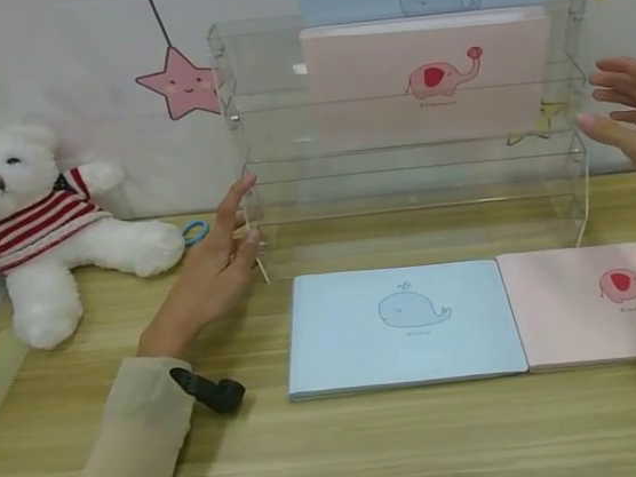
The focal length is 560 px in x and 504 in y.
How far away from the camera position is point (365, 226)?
2.299ft

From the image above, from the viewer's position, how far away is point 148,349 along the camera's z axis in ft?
1.79

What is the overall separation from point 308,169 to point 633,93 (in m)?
0.37

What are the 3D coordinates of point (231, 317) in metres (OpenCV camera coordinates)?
(-0.092, 0.093, 0.643)

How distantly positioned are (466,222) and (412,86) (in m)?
0.23

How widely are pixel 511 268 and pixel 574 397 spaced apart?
156 mm

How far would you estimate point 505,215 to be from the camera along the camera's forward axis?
0.67 meters

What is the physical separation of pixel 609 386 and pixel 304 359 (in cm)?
28.6

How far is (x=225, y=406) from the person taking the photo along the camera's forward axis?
1.802ft

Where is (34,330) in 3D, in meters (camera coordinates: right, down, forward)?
(-0.281, 0.099, 0.616)

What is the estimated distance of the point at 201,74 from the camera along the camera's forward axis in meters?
0.62

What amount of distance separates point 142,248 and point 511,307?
1.344 feet

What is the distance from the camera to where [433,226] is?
677mm

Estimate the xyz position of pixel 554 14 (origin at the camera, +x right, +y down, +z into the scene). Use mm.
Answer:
(232, -244, 506)

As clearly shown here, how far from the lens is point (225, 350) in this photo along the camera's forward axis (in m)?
0.62

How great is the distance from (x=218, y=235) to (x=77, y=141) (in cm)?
24.7

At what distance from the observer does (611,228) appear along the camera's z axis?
0.63 metres

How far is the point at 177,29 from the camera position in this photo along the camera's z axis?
57.3cm
